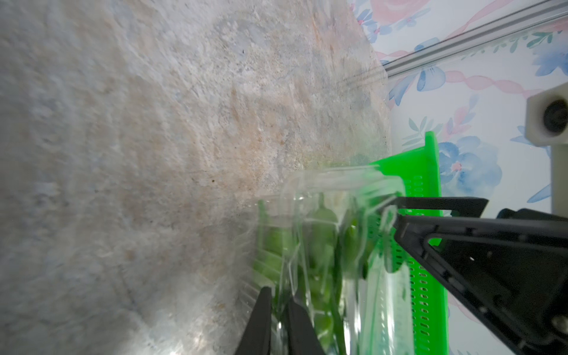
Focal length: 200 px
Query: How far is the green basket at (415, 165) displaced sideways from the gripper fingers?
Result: right by 175 mm
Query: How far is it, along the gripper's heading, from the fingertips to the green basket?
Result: 174 mm
